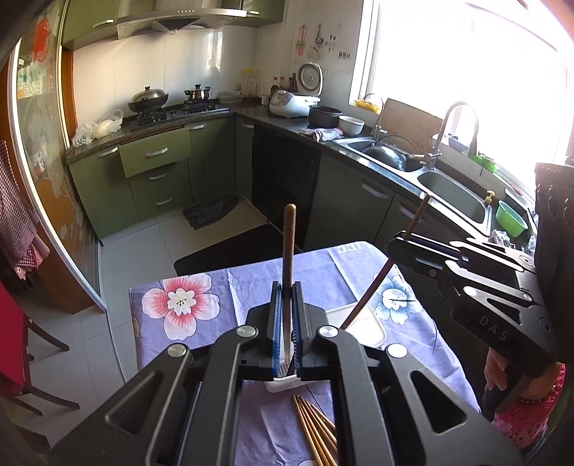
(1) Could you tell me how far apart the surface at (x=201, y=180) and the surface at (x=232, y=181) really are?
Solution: 0.30 m
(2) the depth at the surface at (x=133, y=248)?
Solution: 1.37 m
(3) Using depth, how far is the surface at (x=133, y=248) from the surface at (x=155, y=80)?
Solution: 1.41 m
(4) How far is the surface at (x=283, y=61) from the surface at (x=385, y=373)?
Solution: 2.09 m
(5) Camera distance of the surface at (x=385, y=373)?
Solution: 0.06 m
